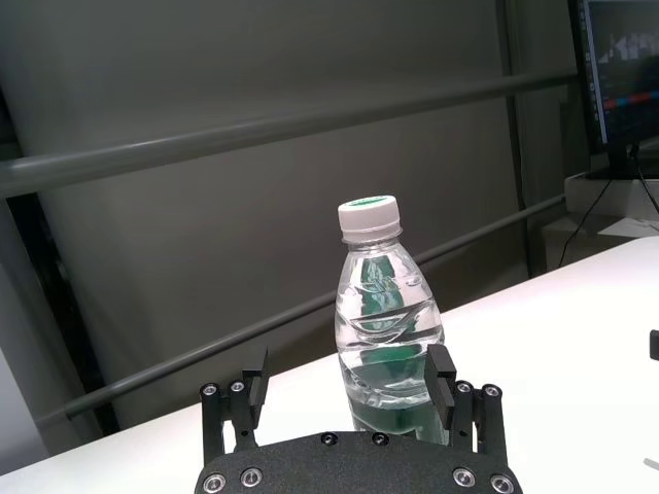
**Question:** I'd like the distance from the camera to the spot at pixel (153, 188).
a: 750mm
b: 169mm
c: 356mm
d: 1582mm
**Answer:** a

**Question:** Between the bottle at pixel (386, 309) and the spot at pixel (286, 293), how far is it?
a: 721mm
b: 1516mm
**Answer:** a

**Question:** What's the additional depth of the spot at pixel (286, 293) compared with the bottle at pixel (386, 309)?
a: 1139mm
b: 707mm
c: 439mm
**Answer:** b

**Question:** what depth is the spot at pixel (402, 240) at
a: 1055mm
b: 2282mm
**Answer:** a

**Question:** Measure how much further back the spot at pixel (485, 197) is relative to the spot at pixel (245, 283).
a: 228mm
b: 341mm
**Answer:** b

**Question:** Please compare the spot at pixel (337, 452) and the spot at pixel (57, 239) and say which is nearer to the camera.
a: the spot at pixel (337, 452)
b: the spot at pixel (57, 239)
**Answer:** a

